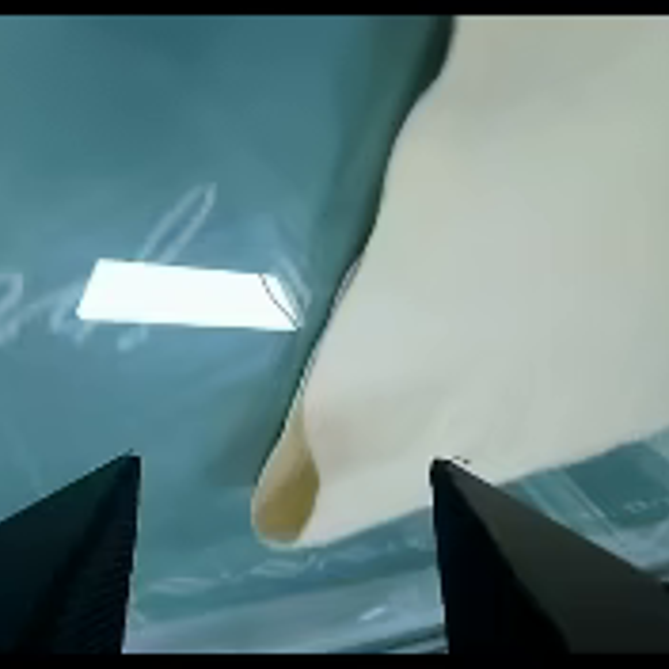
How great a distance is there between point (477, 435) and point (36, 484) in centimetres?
14.7

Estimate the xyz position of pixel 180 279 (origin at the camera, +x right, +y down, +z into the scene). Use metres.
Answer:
(-0.035, -0.013, 0.208)

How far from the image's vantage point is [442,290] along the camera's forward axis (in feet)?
0.830

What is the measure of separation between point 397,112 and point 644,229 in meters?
0.111

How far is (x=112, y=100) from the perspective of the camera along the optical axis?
173 mm

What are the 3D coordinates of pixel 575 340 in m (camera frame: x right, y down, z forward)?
(0.080, 0.002, 0.304)

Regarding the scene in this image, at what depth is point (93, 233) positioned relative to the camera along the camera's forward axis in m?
0.189

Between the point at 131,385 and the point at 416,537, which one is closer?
the point at 131,385

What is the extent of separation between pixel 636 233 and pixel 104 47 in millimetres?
181

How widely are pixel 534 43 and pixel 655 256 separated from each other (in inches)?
4.29

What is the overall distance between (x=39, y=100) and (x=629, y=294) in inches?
8.14

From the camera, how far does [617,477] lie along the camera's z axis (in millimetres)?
403

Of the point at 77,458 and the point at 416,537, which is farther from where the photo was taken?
the point at 416,537

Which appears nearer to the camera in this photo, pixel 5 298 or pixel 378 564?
pixel 5 298

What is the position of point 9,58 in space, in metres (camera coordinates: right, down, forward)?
(-0.057, -0.048, 0.158)

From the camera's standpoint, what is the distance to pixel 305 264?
8.87 inches

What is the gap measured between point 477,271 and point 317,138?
0.073 metres

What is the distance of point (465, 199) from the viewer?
0.772 feet

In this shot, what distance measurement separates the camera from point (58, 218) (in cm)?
18.2

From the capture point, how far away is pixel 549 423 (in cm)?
33.0

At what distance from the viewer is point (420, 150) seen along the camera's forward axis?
0.216 metres
